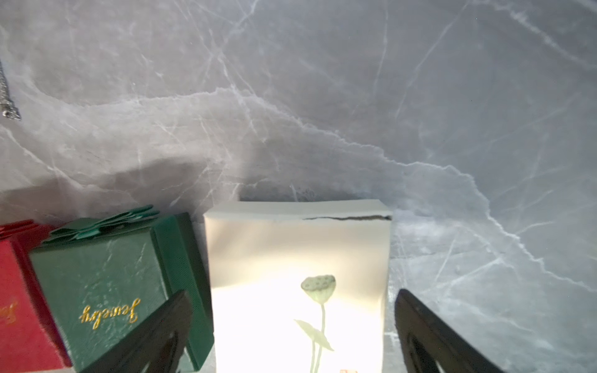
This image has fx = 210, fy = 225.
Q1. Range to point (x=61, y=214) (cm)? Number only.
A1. 15.7

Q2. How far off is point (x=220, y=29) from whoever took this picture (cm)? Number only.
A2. 12.1

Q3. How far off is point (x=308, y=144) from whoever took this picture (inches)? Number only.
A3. 4.9

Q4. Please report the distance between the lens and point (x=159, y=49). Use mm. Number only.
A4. 127

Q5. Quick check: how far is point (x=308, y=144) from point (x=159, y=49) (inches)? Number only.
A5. 4.2

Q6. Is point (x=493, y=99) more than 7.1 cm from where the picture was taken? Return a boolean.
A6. True

